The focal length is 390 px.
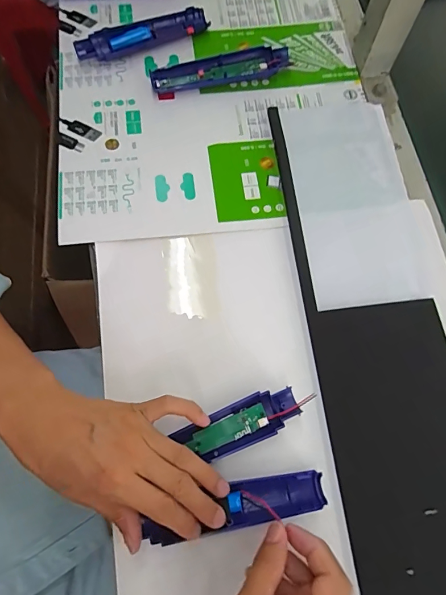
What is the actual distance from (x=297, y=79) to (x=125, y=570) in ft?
1.798

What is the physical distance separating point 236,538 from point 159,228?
0.301 meters

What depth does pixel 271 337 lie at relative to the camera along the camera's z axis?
1.275ft

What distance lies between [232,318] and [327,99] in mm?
304

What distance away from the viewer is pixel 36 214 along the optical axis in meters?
0.875

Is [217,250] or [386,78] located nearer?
[217,250]

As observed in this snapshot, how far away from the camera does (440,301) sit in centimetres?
40.5

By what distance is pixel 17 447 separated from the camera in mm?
282

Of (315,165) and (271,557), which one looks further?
(315,165)

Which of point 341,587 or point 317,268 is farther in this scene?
point 317,268

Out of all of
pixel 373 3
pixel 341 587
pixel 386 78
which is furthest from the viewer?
pixel 386 78

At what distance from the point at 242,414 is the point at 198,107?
36.0cm

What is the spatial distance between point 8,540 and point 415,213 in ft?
1.723

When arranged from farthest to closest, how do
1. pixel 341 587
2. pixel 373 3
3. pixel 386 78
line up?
pixel 386 78 > pixel 373 3 > pixel 341 587

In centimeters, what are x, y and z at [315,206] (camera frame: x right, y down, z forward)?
(10.3, -10.1, 43.7)

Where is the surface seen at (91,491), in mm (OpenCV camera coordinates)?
(-93, 137, 278)

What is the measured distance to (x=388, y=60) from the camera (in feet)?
1.598

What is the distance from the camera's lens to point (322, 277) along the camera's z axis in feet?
1.363

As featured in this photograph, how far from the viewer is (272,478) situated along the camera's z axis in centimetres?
34.0

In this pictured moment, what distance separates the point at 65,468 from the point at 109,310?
0.154 metres

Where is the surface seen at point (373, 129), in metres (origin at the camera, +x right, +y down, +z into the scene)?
(0.180, -0.200, 0.469)

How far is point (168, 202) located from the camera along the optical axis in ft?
1.400

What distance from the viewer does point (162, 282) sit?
0.399 metres
